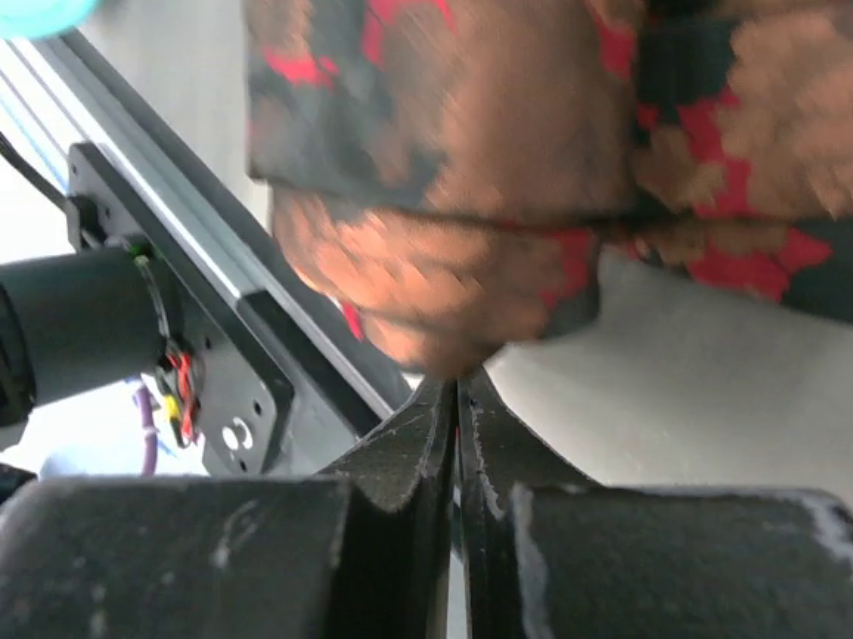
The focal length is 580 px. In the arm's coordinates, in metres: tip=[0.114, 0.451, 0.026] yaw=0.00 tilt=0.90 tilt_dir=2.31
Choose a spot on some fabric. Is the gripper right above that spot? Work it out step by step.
Fabric: pixel (487, 108)
Where the gripper would land: (490, 353)
Gap right in the image ≈ 0.042 m
Gap up in the image ≈ 0.062 m
Image right, in the arm's axes = (cos(yaw), sin(yaw)) = (cos(0.00), sin(0.00)) = (1.000, 0.000)
Image up, in the arm's axes = (-sin(yaw), cos(yaw)) = (0.000, 1.000)
Move = gap right · image right + gap up · image up = 0.042 · (1.000, 0.000) + 0.062 · (0.000, 1.000) = (0.042, 0.062) m
New position = tip + move = (0.114, 0.451) + (0.042, 0.062) = (0.156, 0.513) m
Distance to move = √(0.042² + 0.062²) = 0.075 m
Lined up (within 0.02 m)? 0.075 ≥ 0.02, so no
